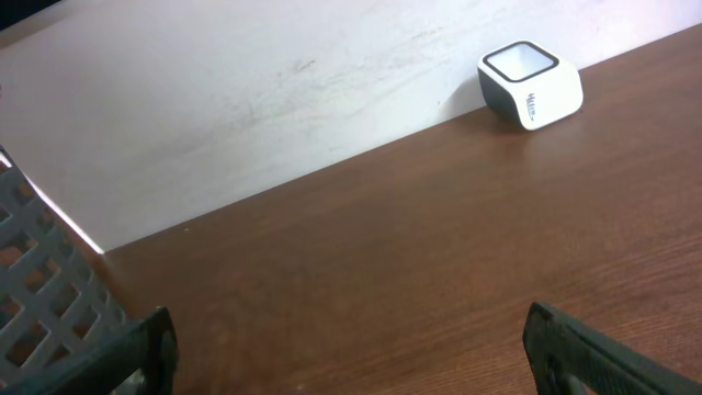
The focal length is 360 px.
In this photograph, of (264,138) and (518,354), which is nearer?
(518,354)

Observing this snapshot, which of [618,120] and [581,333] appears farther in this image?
[618,120]

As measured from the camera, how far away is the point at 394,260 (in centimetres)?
37.3

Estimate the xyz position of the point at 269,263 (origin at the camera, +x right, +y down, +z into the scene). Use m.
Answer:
(-0.106, 0.083, 0.454)

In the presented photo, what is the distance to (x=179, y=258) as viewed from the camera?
56.0 centimetres

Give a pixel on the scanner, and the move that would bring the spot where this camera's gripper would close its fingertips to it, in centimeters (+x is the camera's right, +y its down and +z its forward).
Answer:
(532, 83), offset (23.4, -18.2, 36.3)

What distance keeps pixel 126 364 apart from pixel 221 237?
0.519m

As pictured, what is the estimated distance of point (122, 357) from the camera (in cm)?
7.4

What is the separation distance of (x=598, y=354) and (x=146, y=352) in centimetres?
9.8

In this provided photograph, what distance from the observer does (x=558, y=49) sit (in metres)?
0.573

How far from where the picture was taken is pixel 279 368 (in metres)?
0.311

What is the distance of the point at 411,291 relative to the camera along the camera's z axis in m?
0.328

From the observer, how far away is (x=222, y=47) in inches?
21.59

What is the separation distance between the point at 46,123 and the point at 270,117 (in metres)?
0.376

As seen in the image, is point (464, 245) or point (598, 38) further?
point (598, 38)

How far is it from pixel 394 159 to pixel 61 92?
0.548 metres

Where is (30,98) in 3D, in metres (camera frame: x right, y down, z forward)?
(-0.524, -0.163, 0.573)

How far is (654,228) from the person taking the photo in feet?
0.938
